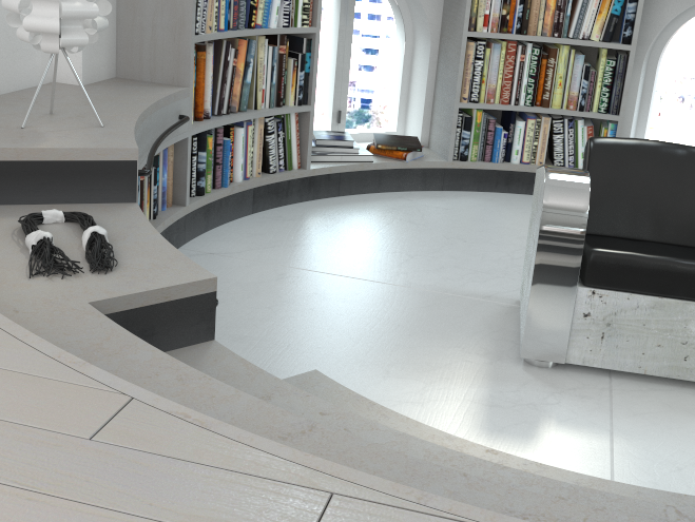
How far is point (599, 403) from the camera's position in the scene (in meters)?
3.01

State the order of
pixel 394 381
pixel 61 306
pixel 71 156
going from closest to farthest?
pixel 61 306 → pixel 71 156 → pixel 394 381

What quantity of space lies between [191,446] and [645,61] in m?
4.80

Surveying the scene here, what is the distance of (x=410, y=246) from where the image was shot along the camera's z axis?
14.2 feet

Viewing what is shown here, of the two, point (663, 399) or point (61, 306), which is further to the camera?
point (663, 399)

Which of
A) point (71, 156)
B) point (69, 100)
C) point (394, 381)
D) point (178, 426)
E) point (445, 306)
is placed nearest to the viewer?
point (178, 426)

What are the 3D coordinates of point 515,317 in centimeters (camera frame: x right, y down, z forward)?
(65, 22, 362)

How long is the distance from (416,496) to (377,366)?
1.91 metres

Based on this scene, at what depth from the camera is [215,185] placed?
4334 mm

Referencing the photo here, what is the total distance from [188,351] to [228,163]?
2.12 m

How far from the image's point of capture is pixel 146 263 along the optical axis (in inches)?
94.8

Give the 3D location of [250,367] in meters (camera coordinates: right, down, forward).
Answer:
(-0.24, 0.26, 2.29)

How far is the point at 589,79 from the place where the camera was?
17.0 ft

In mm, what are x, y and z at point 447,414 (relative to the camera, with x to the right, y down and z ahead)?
(305, 467, 2862)

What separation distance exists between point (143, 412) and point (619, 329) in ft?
6.98

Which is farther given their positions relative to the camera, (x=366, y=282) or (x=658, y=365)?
(x=366, y=282)

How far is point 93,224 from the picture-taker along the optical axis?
2569 millimetres

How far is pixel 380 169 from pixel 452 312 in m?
1.66

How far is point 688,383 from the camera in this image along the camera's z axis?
3206 mm

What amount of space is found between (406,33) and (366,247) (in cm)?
175

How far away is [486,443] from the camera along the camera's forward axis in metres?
2.72

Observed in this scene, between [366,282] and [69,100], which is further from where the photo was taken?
[366,282]

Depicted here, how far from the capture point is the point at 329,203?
490 cm
